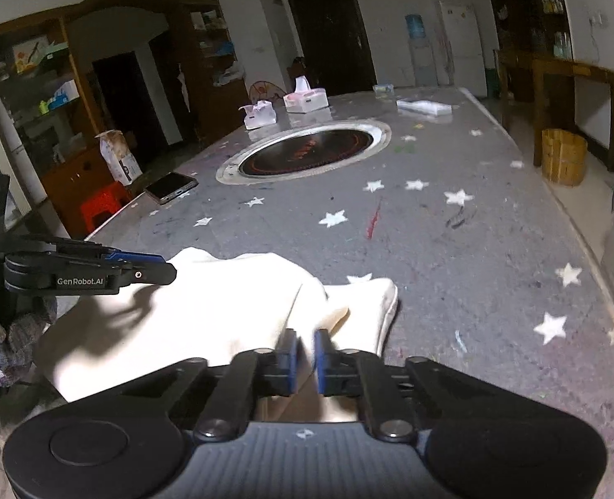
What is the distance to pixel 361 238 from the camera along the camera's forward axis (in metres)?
0.257

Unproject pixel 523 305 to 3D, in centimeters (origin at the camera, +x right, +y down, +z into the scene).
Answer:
(13.6, 3.4, 15.7)

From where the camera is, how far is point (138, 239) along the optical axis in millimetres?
384

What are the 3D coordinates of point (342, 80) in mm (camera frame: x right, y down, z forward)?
(563, -2661, 4323)

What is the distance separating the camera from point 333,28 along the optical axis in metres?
3.887

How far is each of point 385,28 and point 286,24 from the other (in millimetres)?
1491

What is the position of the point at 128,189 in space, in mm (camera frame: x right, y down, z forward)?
(-1306, -451, 1973)

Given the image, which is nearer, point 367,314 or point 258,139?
point 367,314

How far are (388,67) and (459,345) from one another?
4948 mm

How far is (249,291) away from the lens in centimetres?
18.6

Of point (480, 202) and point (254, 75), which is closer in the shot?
point (480, 202)

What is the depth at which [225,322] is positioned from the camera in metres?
0.173

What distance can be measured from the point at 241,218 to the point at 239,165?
23.7 cm

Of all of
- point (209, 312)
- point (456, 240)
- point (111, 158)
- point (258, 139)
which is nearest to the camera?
point (209, 312)

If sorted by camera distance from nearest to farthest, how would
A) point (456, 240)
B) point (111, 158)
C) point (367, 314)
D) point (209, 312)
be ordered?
point (367, 314), point (209, 312), point (456, 240), point (111, 158)

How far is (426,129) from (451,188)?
238 mm

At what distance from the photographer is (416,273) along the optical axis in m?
0.207

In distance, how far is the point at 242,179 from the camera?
46.9cm

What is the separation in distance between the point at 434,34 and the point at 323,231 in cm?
479.0

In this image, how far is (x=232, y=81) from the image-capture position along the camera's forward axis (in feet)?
12.146

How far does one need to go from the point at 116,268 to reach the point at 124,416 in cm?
16.2

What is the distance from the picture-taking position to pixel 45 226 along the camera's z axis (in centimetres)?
132.6

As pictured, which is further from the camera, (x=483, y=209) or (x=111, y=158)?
(x=111, y=158)
